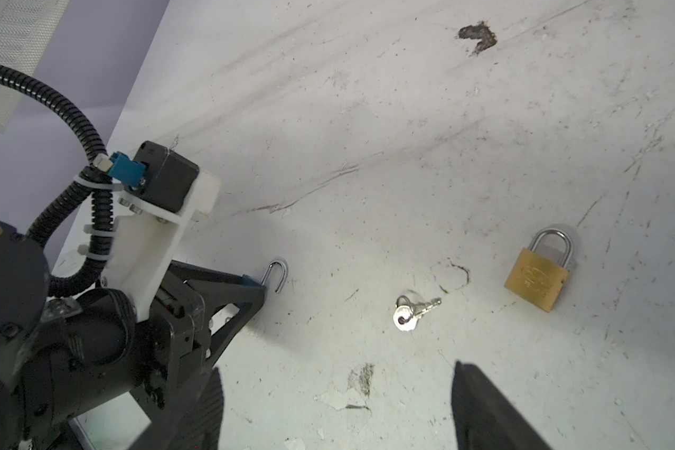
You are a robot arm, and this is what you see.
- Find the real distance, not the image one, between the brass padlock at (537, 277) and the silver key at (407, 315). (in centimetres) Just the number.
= 8.2
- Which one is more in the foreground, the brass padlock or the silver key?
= brass padlock
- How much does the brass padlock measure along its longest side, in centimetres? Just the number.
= 4.4
